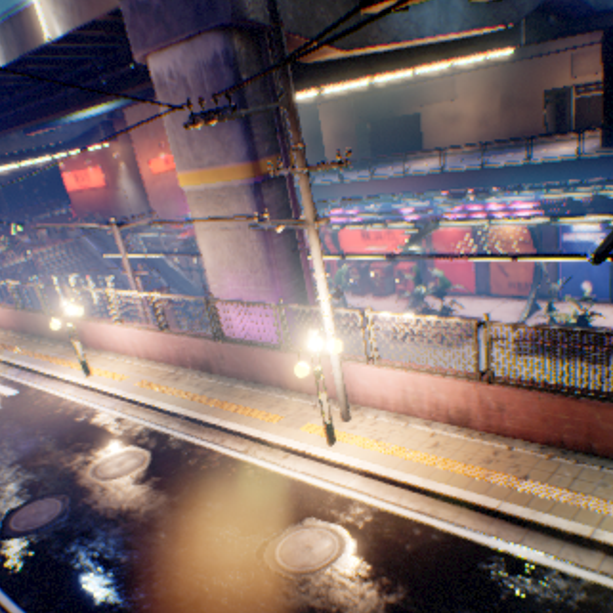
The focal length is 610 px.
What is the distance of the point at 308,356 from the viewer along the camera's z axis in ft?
45.3

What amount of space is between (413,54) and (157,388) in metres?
13.4

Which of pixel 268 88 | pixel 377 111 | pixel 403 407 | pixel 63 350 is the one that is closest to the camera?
pixel 403 407

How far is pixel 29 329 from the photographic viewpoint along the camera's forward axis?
81.1ft

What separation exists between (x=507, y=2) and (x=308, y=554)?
66.1 feet

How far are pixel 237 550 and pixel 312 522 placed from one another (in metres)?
1.36

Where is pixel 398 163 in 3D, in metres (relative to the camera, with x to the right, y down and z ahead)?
(8.19, -12.19, 58.80)

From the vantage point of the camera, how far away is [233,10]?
47.2 ft

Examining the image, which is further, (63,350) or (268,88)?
(63,350)

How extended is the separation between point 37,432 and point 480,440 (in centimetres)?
1147

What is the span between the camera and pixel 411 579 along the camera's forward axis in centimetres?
826

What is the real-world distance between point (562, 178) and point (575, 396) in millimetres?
25113

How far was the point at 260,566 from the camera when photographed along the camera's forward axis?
9.09 meters

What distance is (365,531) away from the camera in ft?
31.1

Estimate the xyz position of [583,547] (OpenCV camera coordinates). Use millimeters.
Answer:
(3929, 3439, 8299)

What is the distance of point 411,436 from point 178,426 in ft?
19.3

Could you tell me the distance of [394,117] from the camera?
61831 mm

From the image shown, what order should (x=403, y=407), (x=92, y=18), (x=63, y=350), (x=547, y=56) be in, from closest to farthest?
(x=403, y=407)
(x=92, y=18)
(x=63, y=350)
(x=547, y=56)

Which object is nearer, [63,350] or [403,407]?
[403,407]

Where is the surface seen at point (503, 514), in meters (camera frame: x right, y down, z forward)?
(3.04, 3.25, 9.10)

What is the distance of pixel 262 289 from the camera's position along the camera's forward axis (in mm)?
16766

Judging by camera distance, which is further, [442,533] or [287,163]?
[287,163]

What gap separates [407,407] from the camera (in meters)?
12.4
